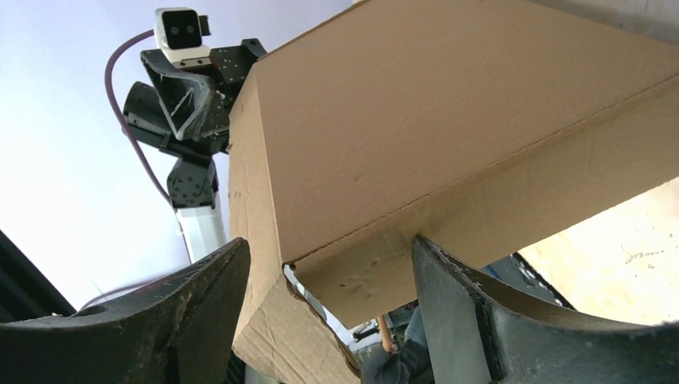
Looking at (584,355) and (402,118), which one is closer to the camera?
(584,355)

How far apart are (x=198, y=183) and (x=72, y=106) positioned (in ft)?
1.48

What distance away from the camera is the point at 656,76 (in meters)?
0.13

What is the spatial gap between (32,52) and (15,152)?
0.22m

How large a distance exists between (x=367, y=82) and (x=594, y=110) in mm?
121

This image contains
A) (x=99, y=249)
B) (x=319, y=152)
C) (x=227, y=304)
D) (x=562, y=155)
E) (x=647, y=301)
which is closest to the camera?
(x=227, y=304)

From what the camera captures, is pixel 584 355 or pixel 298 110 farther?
pixel 298 110

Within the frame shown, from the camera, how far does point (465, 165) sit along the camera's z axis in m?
0.14

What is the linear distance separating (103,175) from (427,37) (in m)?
0.82

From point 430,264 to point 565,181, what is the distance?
7.6cm

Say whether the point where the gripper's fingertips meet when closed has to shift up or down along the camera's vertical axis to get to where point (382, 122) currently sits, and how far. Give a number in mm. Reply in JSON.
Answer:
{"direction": "up", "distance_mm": 58}

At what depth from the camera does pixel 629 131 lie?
137 mm

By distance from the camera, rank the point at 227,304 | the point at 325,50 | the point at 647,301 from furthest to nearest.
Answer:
the point at 325,50
the point at 647,301
the point at 227,304

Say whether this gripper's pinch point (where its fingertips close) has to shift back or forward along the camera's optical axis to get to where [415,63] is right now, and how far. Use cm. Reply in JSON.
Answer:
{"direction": "forward", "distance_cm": 5.8}

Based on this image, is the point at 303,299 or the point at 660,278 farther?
the point at 660,278

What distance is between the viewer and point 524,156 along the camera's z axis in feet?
0.44

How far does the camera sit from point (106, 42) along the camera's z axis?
0.66 m

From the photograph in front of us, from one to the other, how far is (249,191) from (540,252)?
10.33 inches

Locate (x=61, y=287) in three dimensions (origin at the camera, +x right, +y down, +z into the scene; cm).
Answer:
(-73.4, 24.6, 90.1)

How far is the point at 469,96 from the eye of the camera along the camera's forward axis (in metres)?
0.17

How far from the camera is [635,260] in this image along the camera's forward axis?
0.682 feet

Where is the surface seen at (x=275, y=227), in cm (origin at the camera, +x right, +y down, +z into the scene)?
(-3.0, 1.6, 16.3)

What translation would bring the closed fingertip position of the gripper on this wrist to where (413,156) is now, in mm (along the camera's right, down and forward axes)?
(37, -37, 6)

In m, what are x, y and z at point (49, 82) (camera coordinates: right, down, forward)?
(-0.574, -0.222, 0.675)

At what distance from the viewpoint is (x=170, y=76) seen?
331mm

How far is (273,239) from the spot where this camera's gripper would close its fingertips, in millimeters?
30

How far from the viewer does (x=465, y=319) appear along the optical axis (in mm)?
88
